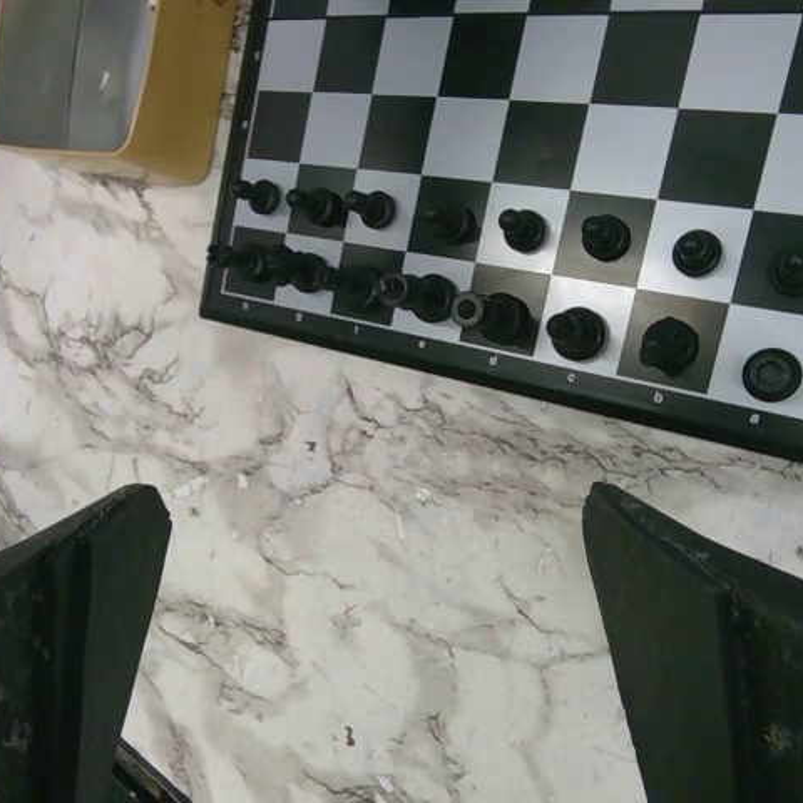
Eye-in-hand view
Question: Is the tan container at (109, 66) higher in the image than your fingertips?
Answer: yes

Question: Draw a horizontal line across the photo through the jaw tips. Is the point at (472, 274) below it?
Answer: no

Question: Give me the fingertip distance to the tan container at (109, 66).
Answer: 36.7 cm

